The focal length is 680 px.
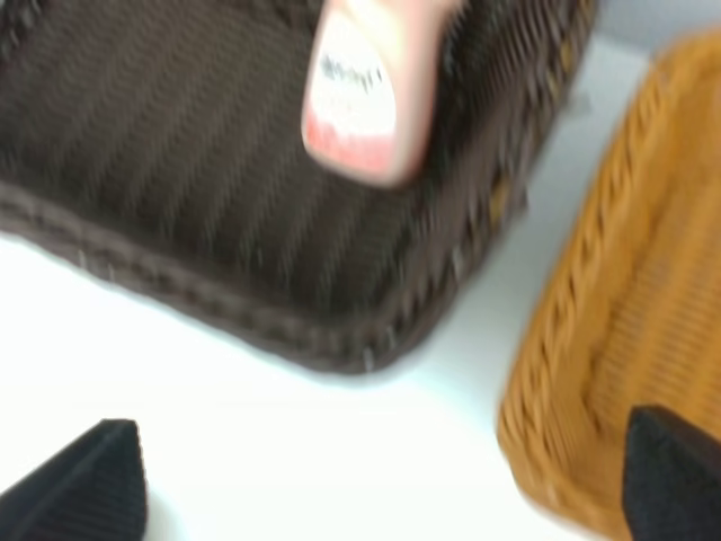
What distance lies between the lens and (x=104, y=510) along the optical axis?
0.103m

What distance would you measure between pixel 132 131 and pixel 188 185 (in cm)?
4.0

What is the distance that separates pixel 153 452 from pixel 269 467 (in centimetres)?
5.2

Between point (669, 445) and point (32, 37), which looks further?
point (32, 37)

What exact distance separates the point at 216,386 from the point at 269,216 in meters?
0.081

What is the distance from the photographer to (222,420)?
300 millimetres

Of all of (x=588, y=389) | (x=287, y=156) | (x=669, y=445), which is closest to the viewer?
(x=669, y=445)

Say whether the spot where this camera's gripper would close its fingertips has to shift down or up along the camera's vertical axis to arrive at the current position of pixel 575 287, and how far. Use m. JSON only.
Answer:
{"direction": "up", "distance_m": 0.026}

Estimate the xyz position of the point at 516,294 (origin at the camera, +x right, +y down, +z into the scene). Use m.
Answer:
(0.071, 0.009, 0.305)

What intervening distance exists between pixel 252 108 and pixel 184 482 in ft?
0.575

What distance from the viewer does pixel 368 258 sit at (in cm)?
30.7

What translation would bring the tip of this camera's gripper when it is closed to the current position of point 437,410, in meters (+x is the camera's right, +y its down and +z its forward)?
(0.030, 0.028, 0.176)

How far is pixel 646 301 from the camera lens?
0.289 metres

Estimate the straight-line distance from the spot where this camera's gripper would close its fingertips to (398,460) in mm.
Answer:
180

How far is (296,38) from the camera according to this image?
33.5 cm

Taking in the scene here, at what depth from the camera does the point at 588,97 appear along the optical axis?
324mm

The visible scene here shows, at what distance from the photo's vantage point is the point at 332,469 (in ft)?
0.962

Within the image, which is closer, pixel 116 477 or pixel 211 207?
pixel 116 477

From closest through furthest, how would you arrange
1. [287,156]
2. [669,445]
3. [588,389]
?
1. [669,445]
2. [588,389]
3. [287,156]

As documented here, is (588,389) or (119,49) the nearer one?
(588,389)

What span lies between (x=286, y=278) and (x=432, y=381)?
8.0 cm

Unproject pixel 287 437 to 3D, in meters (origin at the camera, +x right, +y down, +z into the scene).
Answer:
(-0.031, 0.071, 0.297)

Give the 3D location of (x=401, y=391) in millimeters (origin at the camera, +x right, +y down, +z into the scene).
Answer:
(19, 51, 299)

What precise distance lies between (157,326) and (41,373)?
0.182 ft

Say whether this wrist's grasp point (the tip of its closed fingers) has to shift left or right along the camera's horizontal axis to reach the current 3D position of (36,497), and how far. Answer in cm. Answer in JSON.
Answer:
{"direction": "left", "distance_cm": 4.7}

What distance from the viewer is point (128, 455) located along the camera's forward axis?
0.113 m

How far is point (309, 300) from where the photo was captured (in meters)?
0.305
